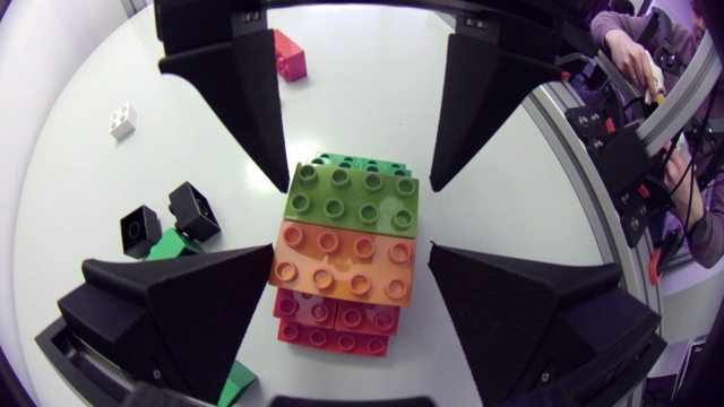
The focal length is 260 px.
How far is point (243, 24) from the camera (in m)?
0.069
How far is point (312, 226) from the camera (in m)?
0.113
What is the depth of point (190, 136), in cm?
20.7
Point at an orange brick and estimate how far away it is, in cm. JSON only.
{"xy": [335, 263], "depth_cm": 10.6}
